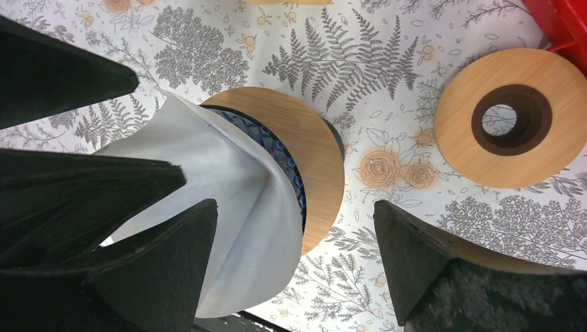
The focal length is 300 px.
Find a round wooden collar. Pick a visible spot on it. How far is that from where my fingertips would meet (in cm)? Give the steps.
Where the fingertips would meet: pixel (294, 206), depth ≈ 14.9 cm
Round wooden collar: pixel (280, 111), depth ≈ 18.3 cm
Ahead = object depth − fingertip depth = 18.3 − 14.9 = 3.4 cm
Right of the fingertips ≈ -0.9 cm
Down from the fingertips ≈ -5.4 cm
Total distance = √(ahead² + right² + down²) = √(3.4² + (-0.9)² + (-5.4)²) = 6.4 cm
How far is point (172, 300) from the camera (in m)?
0.096
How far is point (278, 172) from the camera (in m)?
0.114
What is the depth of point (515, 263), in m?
0.069
